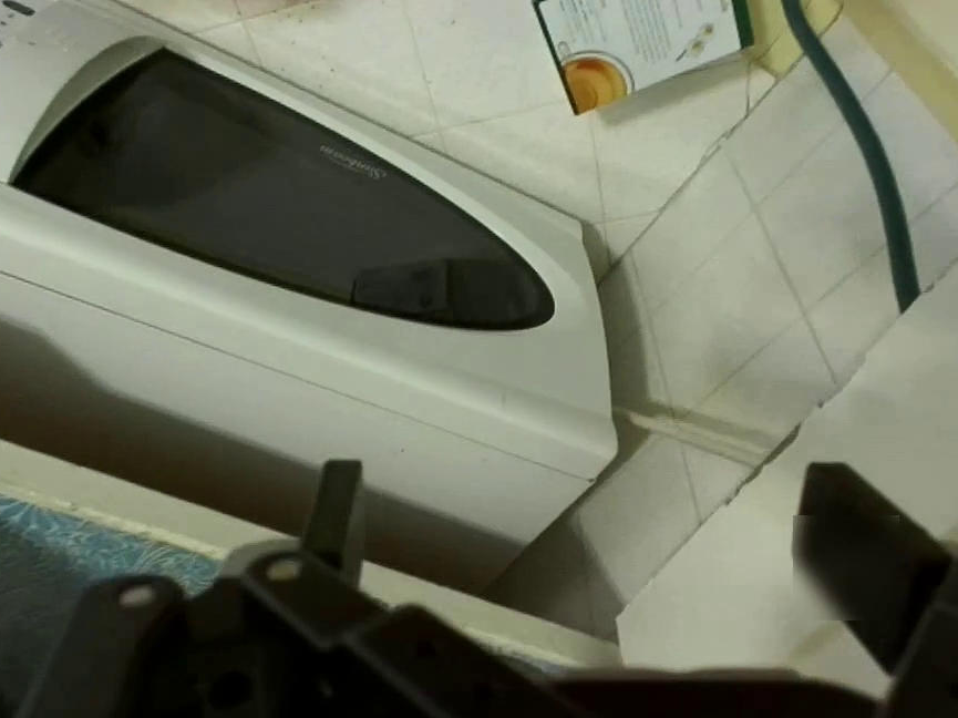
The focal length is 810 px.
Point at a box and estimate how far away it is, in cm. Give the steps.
Pixel: (626, 42)
Edge pixels: (554, 57), (728, 57)
Size in the image = 728 − 554 = 174 px
Physical size ≈ 10.4 cm
Depth = focal length × physical size / size in the image = 810 × 10.4 / 174 = 48.4 cm
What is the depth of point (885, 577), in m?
0.131
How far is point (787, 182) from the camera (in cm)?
52.6
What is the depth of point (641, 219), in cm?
66.1
